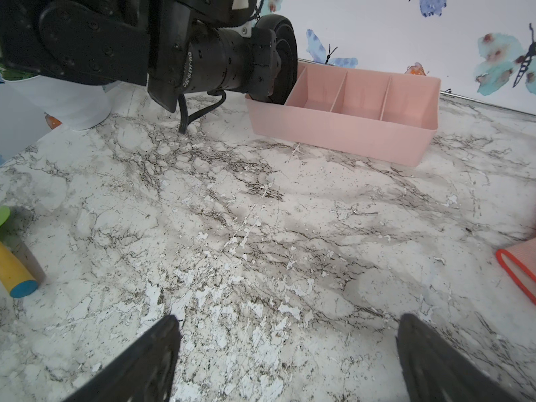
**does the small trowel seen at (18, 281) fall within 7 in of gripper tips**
Nope

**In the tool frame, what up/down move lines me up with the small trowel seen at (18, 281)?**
Down: 5.1 in

